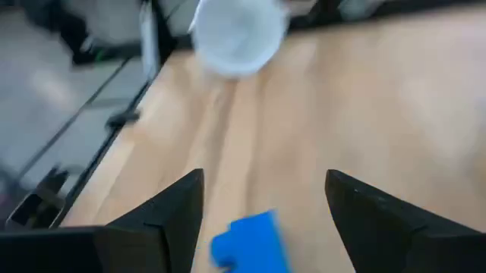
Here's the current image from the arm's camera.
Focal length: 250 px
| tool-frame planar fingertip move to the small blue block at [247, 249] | 0.009 m to the left / 0.093 m down |
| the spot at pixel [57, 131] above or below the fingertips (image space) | above |
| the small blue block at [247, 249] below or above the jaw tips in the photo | below |
